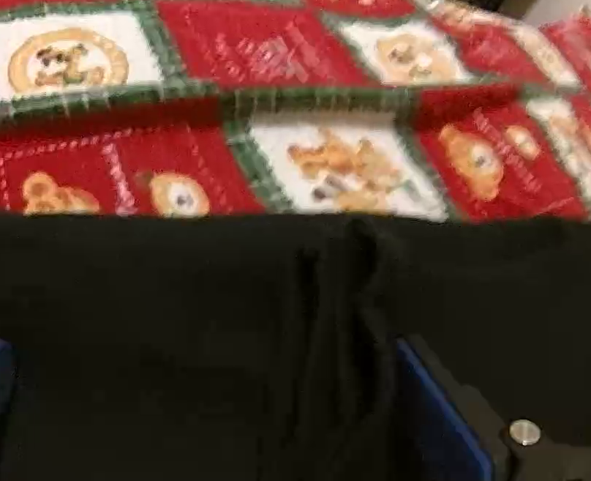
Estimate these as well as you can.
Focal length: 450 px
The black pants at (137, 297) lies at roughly 11 centimeters from the camera.
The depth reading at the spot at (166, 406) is 10 centimeters.
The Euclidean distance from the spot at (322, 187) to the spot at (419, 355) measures 9 centimeters.
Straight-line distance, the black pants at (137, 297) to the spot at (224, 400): 3 centimeters.
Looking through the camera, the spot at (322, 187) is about 17 centimeters away.
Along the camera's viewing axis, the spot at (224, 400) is 11 centimeters out.
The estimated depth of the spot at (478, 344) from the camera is 13 centimeters.
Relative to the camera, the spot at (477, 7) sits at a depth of 147 centimeters.
